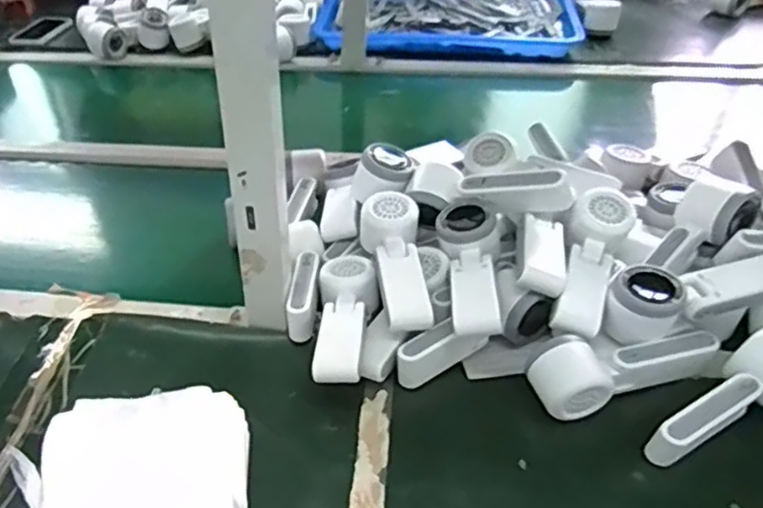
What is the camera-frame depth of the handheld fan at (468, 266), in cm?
61.1
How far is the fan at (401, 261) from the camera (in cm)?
62.4
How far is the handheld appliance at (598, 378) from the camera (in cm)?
57.3
